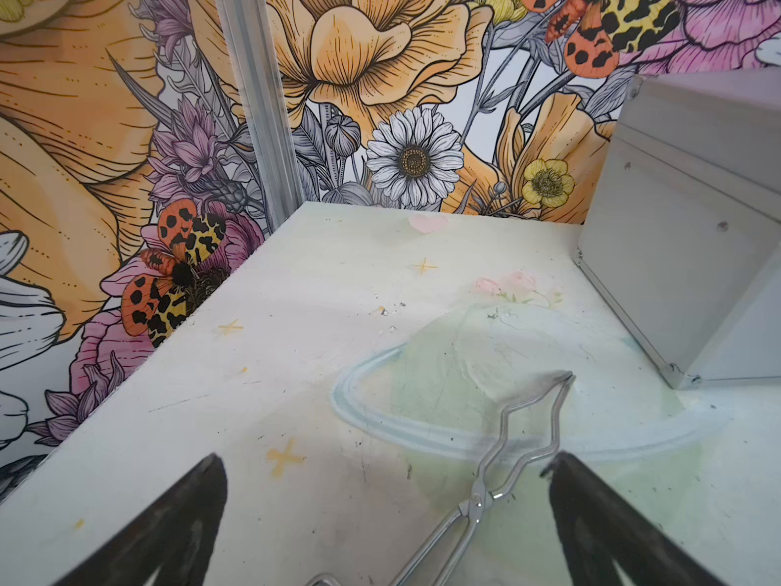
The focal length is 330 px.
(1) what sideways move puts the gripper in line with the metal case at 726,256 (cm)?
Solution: Right: 19.7 centimeters.
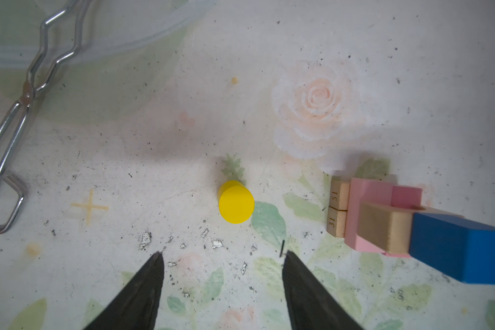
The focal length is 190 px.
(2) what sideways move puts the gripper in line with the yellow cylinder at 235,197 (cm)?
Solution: Right: 1.1 centimeters.
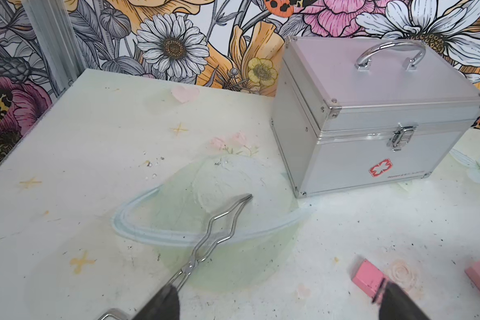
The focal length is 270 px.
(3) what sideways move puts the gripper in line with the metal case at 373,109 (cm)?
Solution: Right: 11.0 centimeters.
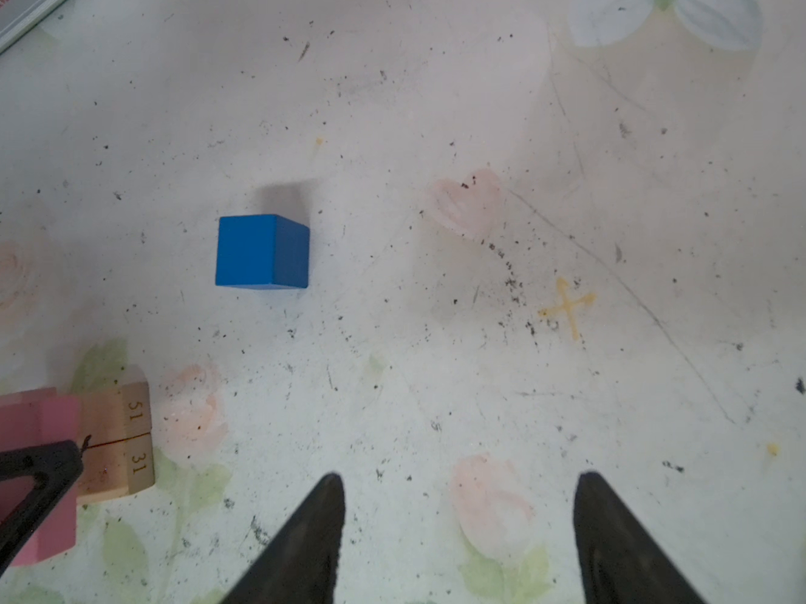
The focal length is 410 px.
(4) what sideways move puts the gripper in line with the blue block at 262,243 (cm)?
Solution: Left: 8.6 centimeters.
